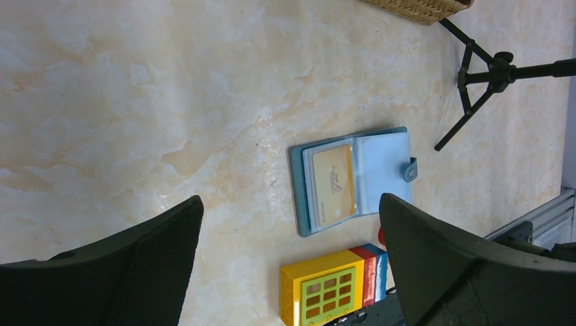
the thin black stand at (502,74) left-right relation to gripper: right
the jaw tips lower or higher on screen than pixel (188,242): higher
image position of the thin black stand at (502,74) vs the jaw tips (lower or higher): higher
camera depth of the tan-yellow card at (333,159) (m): 0.330
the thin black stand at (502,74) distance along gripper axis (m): 0.242
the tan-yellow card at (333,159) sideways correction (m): 0.045 right
